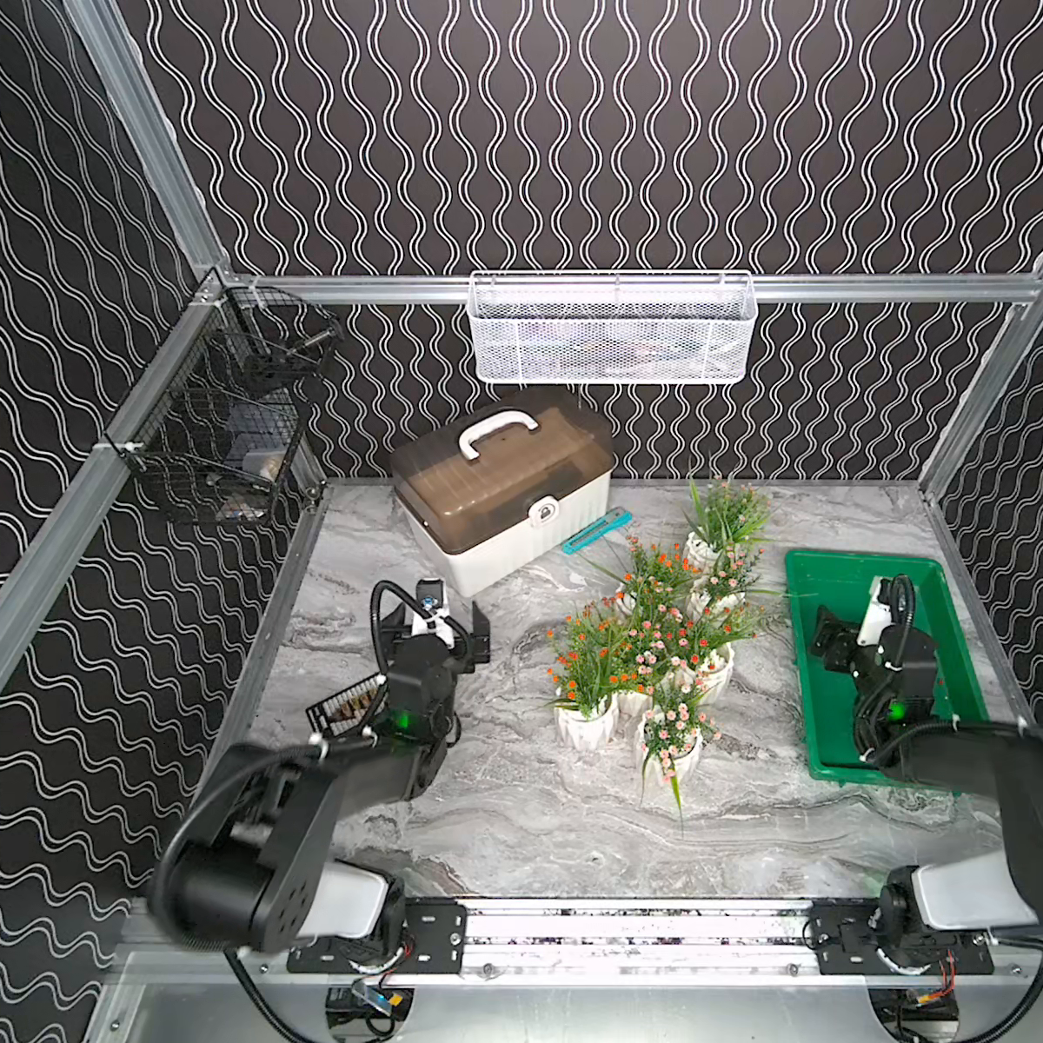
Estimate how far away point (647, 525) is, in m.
1.168
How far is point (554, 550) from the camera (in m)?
1.105
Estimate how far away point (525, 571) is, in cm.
109.2
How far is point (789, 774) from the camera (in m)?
0.886
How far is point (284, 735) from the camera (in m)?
0.918
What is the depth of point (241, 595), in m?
1.023
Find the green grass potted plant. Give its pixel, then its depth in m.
(729, 512), 1.020 m
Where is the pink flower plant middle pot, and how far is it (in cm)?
(734, 571), 92.4 cm
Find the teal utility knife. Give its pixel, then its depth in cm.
(615, 520), 115.4 cm
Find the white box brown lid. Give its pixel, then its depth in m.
(481, 494), 0.922 m
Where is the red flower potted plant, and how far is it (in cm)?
(659, 573), 91.5 cm
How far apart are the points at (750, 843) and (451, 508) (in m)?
0.594
